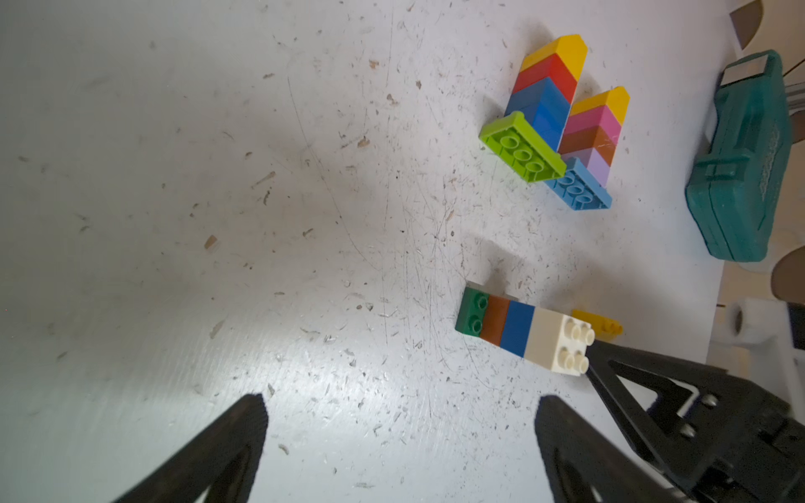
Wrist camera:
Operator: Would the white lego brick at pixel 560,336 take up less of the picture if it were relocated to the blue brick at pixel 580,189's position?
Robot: yes
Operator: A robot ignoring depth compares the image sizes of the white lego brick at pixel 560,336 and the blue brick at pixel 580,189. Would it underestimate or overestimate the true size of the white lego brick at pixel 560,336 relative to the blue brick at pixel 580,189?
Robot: overestimate
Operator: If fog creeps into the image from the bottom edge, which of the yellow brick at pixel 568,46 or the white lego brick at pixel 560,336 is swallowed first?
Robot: the white lego brick
